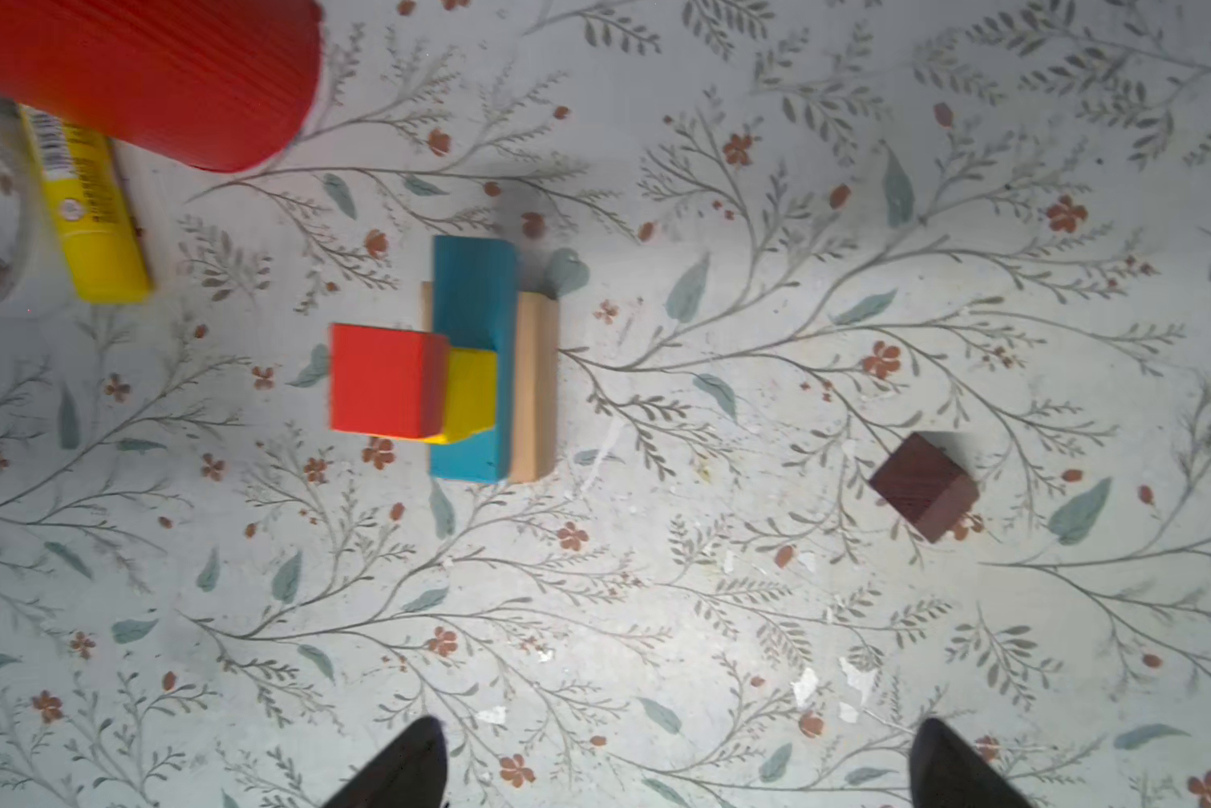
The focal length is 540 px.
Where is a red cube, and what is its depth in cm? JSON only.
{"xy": [388, 365], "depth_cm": 16.1}
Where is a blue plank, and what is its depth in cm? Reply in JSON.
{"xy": [474, 265], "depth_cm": 20.9}
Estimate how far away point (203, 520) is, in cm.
28.6
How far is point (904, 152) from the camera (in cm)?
22.8
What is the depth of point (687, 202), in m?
0.240
